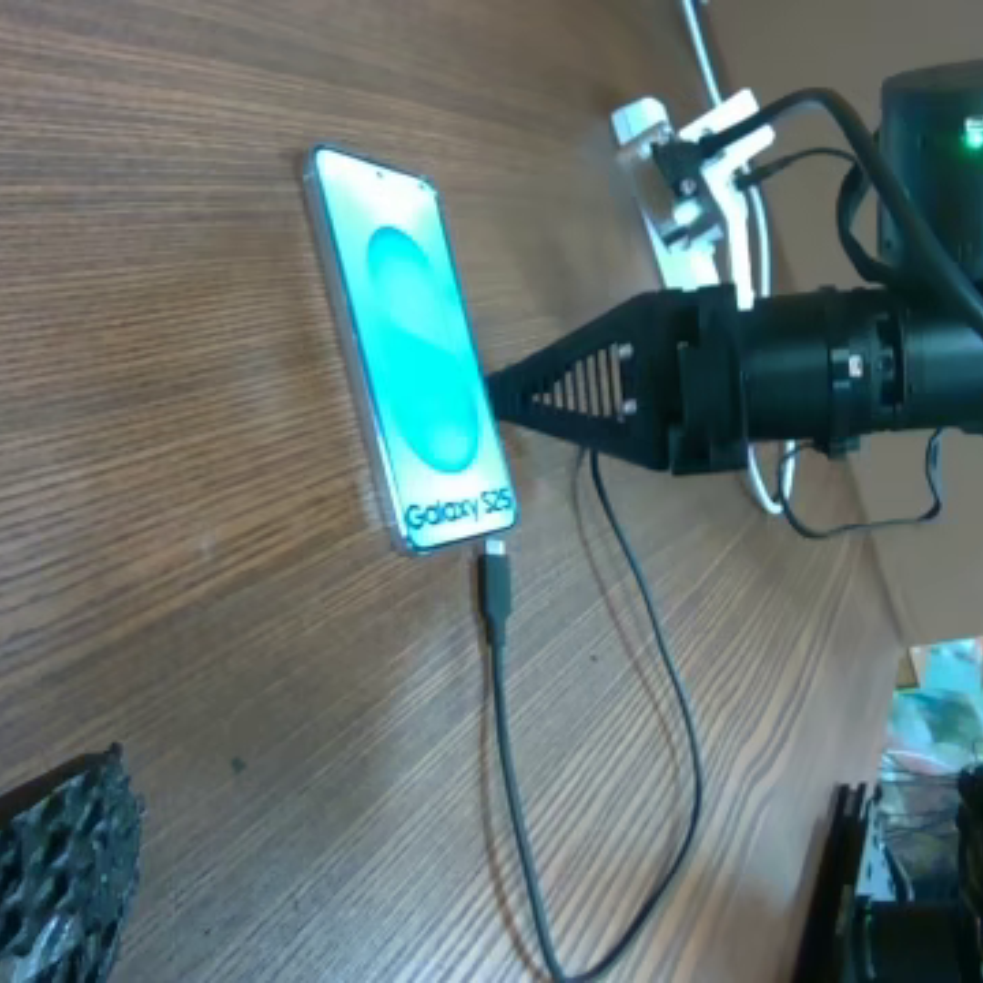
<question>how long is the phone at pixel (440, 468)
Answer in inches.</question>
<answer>5.7 in.</answer>
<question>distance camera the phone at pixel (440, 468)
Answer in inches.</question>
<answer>12.6 in.</answer>
